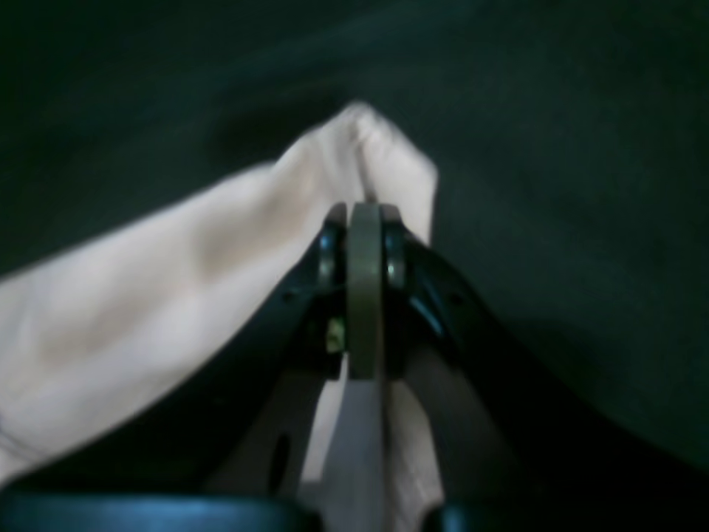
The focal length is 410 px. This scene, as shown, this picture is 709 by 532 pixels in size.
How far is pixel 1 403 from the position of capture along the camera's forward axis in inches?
6.90

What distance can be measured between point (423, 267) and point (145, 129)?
13.2 cm

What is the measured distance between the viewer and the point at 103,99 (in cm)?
16.5

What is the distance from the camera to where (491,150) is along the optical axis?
0.435 feet

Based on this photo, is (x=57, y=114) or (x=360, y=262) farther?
(x=57, y=114)

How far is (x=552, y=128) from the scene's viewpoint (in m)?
0.13

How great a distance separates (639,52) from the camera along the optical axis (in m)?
0.12

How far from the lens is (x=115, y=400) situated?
0.527 ft

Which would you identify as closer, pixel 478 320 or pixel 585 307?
pixel 478 320

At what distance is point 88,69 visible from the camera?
0.17 m

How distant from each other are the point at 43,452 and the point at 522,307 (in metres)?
0.20

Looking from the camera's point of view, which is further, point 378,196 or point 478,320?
point 378,196

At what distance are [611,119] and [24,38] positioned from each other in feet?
0.76

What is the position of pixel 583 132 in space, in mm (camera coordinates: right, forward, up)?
(74, 126, 43)

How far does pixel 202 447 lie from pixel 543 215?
120 millimetres

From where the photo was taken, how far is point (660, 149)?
0.12m

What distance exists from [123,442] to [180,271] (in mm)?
108

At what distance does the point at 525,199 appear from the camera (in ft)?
0.43

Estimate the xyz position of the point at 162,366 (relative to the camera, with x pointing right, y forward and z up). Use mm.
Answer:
(-72, 155, -38)

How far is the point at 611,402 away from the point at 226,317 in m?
0.14

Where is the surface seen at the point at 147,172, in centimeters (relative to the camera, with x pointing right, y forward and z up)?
(-8.0, 16.1, 3.6)
